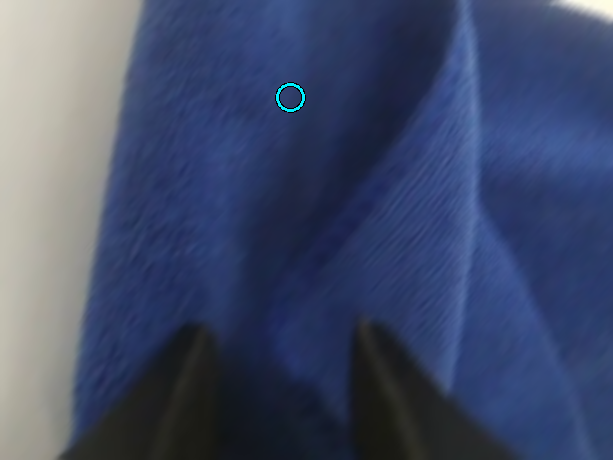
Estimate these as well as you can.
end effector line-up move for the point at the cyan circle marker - 0cm to the right, then 4cm up
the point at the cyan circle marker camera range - 13cm
